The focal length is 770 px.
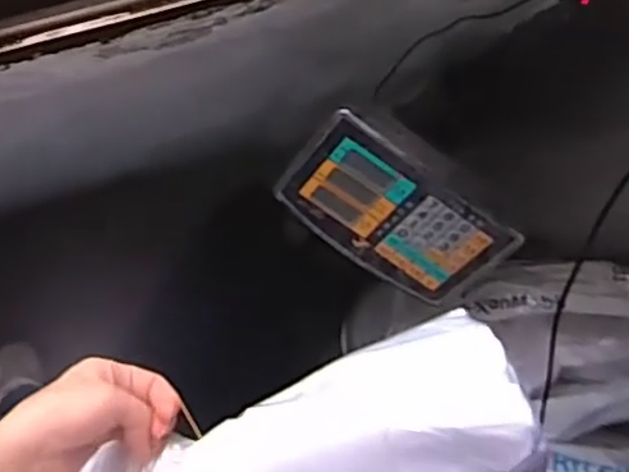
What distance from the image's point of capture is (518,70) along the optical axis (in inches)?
46.06

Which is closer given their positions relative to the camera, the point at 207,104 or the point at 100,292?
the point at 207,104

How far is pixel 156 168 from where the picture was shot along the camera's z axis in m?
1.18

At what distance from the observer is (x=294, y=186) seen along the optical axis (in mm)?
864

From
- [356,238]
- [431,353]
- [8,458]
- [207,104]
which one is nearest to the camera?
[8,458]

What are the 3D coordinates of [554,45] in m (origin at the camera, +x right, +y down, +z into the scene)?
(0.312, -0.253, 1.077)

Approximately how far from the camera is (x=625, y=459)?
3.430 ft

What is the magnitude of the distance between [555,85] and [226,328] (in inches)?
24.82

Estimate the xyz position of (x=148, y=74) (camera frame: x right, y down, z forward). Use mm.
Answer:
(-232, -225, 1048)

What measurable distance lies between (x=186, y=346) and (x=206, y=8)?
0.79 meters

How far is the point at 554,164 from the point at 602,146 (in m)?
0.13

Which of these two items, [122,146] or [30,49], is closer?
[30,49]

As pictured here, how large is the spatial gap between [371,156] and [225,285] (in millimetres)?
548

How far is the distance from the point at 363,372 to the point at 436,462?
0.222 ft

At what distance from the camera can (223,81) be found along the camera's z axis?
1.07 metres

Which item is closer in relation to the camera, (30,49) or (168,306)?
(30,49)

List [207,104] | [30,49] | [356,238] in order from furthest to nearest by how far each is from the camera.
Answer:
[207,104], [356,238], [30,49]

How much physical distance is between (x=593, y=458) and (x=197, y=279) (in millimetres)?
632

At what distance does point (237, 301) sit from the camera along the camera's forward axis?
1.31 m

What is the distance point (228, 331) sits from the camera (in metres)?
1.31

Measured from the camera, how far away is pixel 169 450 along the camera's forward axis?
49.6 cm

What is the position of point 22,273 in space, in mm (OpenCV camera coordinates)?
(-463, 59, 1163)

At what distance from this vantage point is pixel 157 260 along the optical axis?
4.085ft
